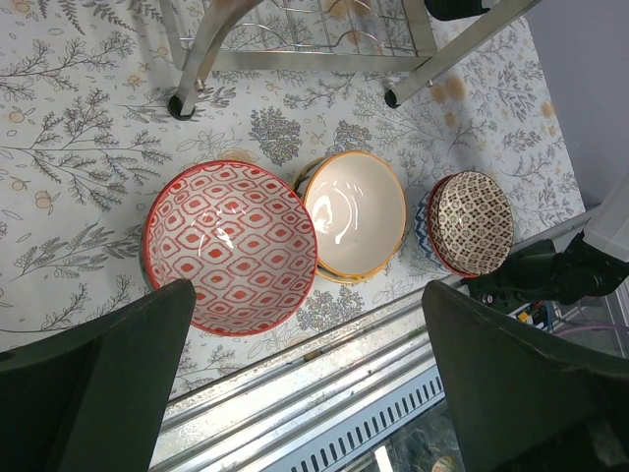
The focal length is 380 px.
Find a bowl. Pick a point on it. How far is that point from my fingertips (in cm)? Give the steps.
Where the fingertips would meet: at (306, 289), depth ≈ 14.9 cm
Bowl: at (228, 228), depth ≈ 30.0 cm
Ahead = object depth - fingertip depth = 30.0 - 14.9 = 15.1 cm
Right of the fingertips ≈ -6.5 cm
Down from the fingertips ≈ -2.9 cm
Distance = √(ahead² + right² + down²) = √(15.1² + (-6.5)² + (-2.9)²) = 16.7 cm
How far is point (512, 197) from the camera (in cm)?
57.1
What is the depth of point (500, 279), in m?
0.513
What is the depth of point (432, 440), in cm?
43.6
